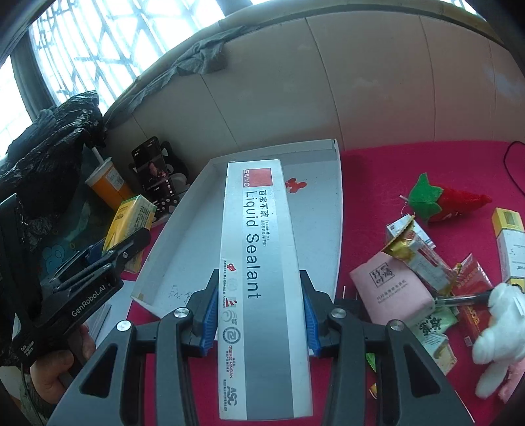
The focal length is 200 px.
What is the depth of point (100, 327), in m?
0.251
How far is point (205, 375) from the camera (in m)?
0.166
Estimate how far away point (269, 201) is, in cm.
13.0
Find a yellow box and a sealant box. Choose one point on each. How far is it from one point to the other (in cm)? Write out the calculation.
Yellow box: pixel (135, 213), depth ~ 16.7 cm
Sealant box: pixel (261, 330), depth ~ 8.1 cm
Gap in the image plane ~ 13.2 cm
Depth gap = 16.7 - 8.1 = 8.6 cm
Total distance = sqrt(gap in the image plane**2 + depth gap**2) = sqrt(13.2**2 + 8.6**2) = 15.8 cm
